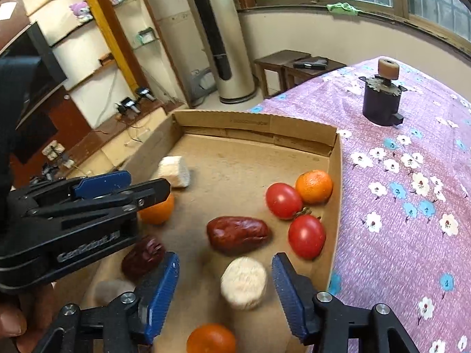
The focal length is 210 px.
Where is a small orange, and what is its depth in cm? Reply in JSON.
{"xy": [314, 182], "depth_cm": 16.5}
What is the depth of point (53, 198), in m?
0.12
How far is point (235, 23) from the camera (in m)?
1.28
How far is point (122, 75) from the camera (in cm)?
148.2
